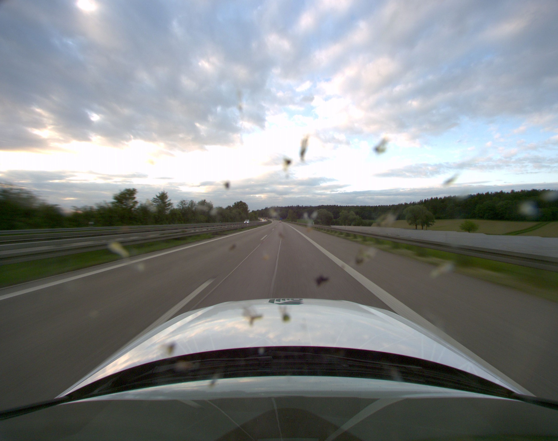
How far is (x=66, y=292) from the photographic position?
449 cm

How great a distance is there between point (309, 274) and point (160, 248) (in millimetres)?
9406

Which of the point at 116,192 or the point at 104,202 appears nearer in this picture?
the point at 104,202

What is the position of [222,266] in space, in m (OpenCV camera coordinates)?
(-1.99, 1.54, 6.92)

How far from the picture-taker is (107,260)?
26.6 feet

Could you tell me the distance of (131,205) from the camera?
37273mm

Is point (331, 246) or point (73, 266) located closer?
point (73, 266)

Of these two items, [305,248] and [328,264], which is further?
[305,248]

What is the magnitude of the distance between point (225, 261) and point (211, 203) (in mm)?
76333

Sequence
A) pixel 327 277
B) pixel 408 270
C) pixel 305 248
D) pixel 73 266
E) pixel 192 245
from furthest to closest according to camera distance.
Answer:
pixel 192 245
pixel 305 248
pixel 73 266
pixel 408 270
pixel 327 277

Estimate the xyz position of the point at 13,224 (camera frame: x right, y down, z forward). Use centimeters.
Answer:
(-2694, 48, 2087)

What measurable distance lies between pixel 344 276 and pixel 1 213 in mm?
32103

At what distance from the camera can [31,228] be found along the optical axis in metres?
22.2

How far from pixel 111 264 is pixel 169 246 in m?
4.77

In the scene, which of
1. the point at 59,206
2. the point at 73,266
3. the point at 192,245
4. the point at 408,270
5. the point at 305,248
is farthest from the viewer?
the point at 59,206

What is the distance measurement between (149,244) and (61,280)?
284 inches

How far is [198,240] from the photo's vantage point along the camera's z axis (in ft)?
54.2

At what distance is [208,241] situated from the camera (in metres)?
15.5

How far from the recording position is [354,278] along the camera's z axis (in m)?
5.42

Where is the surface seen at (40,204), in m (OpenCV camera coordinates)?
(-27.74, -1.67, 23.88)

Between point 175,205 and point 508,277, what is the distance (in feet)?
211

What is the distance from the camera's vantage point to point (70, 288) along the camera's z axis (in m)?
4.72

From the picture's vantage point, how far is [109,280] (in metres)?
5.45
